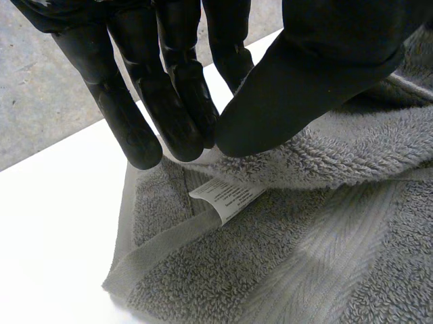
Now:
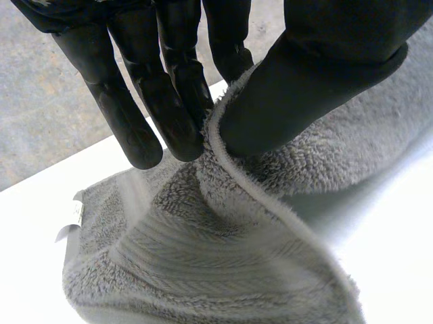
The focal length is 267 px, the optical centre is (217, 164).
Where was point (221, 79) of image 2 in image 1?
hidden
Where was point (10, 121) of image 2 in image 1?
out of view
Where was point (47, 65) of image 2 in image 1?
out of view
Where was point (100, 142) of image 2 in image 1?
[9, 169]
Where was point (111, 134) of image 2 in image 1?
[25, 158]
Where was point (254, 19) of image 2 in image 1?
hidden
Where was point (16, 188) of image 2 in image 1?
out of view
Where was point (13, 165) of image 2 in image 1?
out of view
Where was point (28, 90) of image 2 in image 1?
out of view
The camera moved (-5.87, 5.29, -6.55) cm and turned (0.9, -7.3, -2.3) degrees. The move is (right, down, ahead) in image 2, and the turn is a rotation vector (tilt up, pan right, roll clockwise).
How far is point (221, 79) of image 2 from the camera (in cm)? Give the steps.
Match in image 1: hidden, so can't triangulate
Depth by eye ≈ 70.1 cm
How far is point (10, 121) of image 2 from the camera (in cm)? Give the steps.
Match in image 1: out of view, so can't triangulate
Depth by eye ≈ 54.0 cm
